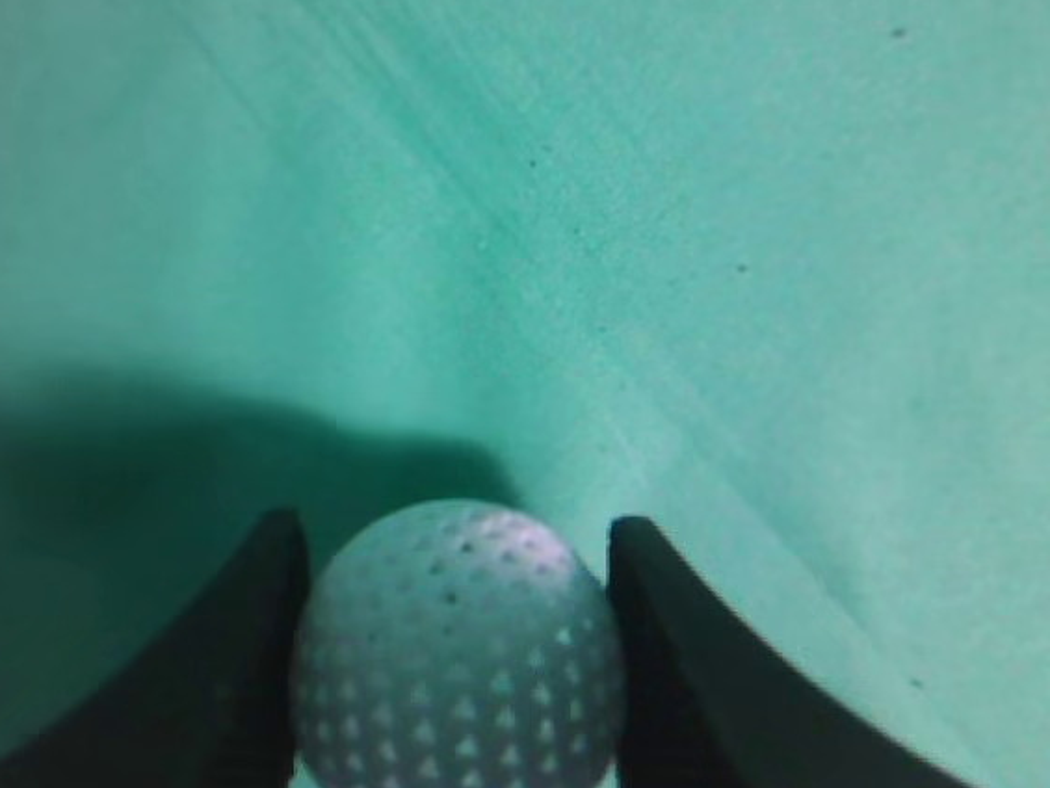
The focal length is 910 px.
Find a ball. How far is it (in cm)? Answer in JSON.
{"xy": [458, 668], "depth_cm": 9.4}
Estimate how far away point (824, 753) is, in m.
0.068
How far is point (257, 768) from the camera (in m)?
0.086
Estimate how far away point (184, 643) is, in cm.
8.4
